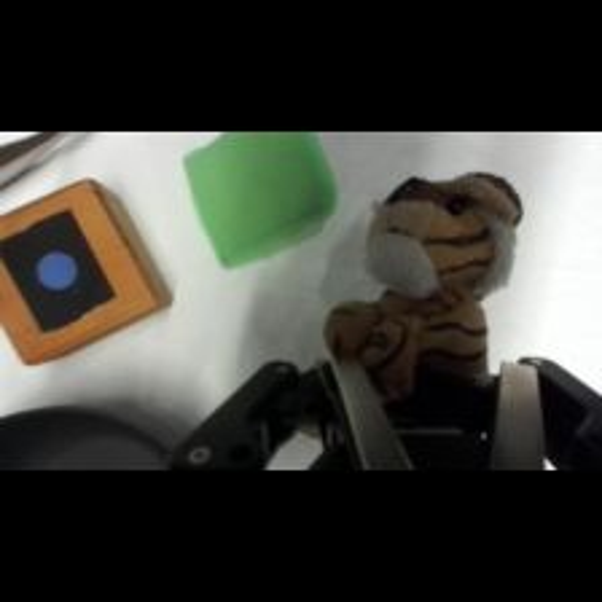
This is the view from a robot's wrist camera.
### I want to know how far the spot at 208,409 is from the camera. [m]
Around 0.236 m.

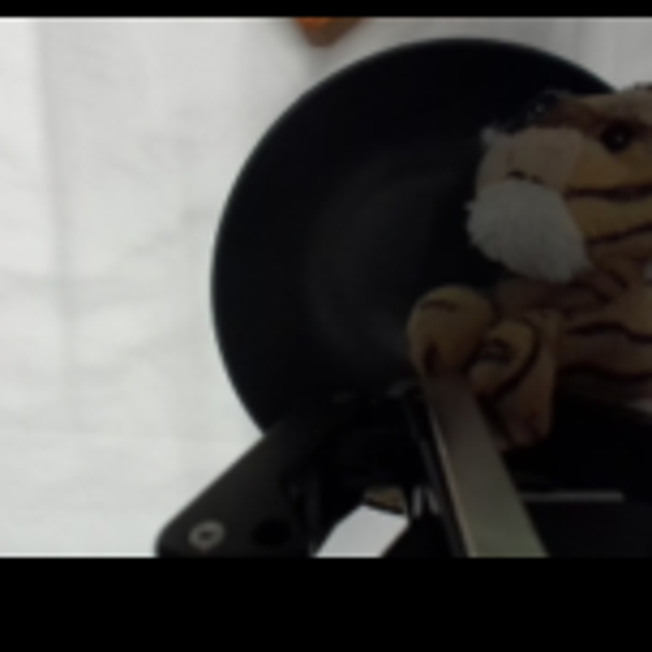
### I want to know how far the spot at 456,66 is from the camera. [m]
Around 0.167 m.

